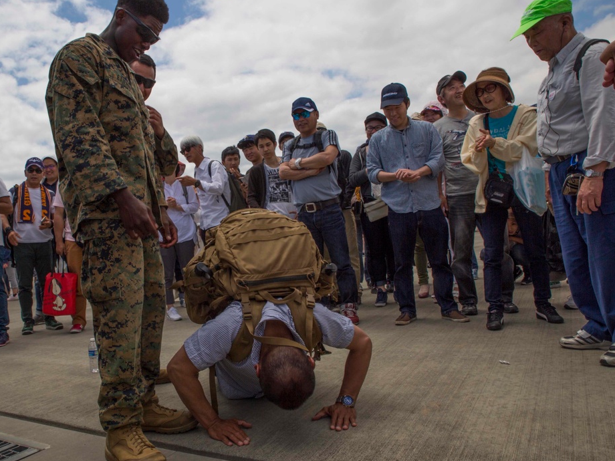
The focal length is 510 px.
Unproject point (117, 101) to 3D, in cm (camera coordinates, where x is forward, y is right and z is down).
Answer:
(236, -89, -60)

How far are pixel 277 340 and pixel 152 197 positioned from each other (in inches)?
38.5

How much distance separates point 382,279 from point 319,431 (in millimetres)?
3716

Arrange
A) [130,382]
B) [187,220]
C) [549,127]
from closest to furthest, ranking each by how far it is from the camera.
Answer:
[130,382], [549,127], [187,220]

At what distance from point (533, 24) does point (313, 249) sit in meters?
2.11

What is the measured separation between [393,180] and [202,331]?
2.82 meters

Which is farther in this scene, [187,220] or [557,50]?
[187,220]

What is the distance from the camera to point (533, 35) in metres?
3.38

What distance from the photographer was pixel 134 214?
2.15 meters

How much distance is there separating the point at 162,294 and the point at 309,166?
258 centimetres

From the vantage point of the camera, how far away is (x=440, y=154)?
15.4 ft

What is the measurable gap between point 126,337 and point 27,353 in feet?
9.85

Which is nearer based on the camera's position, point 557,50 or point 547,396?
point 547,396

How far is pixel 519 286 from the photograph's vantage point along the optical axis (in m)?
6.08

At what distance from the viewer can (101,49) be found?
236 cm

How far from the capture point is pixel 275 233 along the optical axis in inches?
103

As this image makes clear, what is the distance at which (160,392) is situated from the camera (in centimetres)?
317

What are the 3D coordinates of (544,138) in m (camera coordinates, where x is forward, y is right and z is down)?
(3.48, 1.60, -0.62)

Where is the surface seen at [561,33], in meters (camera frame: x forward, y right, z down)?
(3.34, 1.65, -1.28)

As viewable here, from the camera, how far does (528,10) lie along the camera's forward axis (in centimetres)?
335

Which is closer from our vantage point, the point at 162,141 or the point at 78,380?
the point at 162,141

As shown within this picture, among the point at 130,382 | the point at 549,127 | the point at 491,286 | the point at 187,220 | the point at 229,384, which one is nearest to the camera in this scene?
the point at 130,382

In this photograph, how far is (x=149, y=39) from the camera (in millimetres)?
2491
